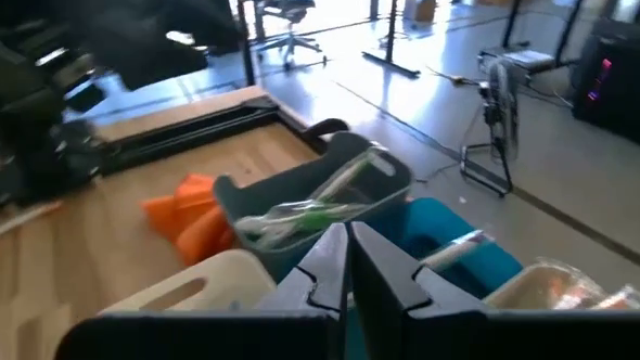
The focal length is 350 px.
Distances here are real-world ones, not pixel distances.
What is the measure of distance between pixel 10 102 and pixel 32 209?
5.66 inches

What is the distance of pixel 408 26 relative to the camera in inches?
165.89

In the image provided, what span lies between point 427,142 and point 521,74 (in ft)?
4.071

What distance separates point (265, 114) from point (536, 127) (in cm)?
227.9

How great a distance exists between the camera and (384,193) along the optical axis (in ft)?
1.456

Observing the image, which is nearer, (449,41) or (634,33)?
(634,33)

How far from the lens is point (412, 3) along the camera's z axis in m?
4.074

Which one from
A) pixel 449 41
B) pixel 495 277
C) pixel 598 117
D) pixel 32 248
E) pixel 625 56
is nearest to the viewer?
pixel 495 277

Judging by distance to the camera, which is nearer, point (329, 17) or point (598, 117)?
point (598, 117)

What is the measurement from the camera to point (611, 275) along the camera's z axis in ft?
4.508

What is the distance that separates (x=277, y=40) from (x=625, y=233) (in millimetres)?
3093

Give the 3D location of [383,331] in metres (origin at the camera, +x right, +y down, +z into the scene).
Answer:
(0.013, 0.030, 0.071)

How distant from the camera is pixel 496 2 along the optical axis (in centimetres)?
451.7

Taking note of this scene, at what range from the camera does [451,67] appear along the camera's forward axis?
122.85 inches

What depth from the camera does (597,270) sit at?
54.88 inches

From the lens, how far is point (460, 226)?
13.83 inches

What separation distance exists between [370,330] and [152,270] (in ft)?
1.237

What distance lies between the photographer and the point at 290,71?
324.3cm

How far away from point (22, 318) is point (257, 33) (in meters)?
3.515

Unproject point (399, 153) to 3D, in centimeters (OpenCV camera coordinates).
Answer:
(47.6, -15.9, 209.9)

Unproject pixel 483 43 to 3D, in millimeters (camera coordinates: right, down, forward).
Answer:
(1702, -1420, 3619)

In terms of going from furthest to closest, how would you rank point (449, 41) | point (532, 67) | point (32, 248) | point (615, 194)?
1. point (449, 41)
2. point (532, 67)
3. point (615, 194)
4. point (32, 248)

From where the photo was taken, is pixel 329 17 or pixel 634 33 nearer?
pixel 634 33
